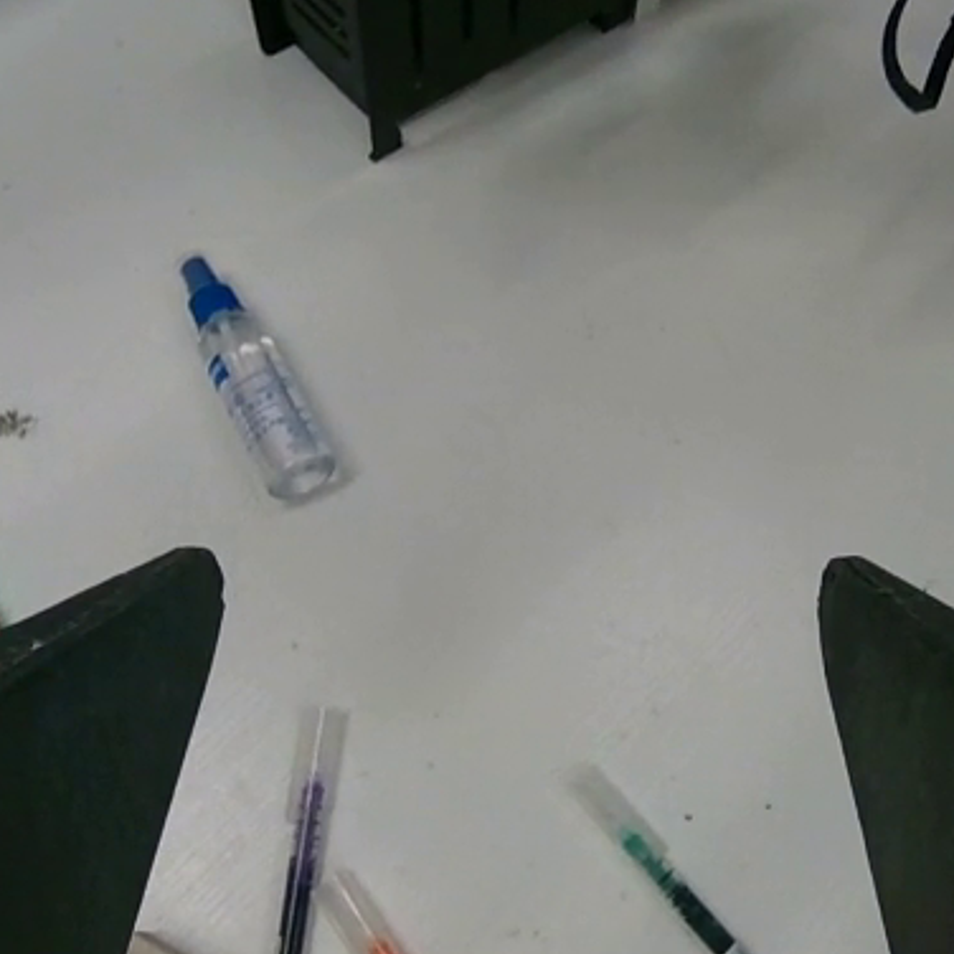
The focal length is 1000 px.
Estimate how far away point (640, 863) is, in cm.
37.7
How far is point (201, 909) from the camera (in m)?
0.361
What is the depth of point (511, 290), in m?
0.497
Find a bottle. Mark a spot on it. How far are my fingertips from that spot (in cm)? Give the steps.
Where the fingertips would meet: pixel (514, 571), depth: about 14.9 cm
Bottle: pixel (247, 369), depth: about 43.2 cm
Forward = object depth - fingertip depth = 43.2 - 14.9 = 28.3 cm
Right of the fingertips: about -12.7 cm
Down from the fingertips: about -5.6 cm
Total distance = sqrt(forward^2 + right^2 + down^2) = sqrt(28.3^2 + (-12.7)^2 + (-5.6)^2) = 31.5 cm
